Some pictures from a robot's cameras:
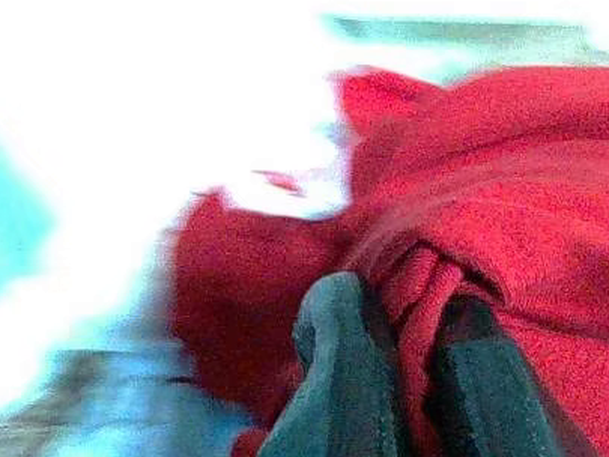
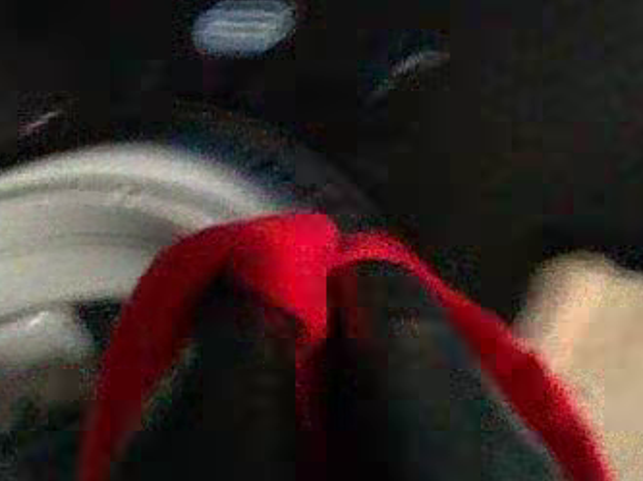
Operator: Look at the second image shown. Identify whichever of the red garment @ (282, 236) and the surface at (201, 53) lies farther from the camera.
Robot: surface at (201, 53)
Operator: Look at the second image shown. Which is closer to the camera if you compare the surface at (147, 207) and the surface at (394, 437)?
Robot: surface at (394, 437)
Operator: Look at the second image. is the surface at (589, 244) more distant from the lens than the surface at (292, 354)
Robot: Yes
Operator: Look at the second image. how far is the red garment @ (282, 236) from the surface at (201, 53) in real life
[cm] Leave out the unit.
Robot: 27.8
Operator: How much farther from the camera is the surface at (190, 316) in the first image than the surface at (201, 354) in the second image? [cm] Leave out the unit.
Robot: 9.7
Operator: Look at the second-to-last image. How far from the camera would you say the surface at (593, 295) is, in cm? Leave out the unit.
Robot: 8.9
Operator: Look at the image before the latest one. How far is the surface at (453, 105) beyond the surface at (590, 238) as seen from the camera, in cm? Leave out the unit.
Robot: 4.6
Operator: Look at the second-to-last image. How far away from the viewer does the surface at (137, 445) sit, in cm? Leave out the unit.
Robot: 18.8
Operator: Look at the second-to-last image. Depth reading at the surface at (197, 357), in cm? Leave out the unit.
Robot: 17.4
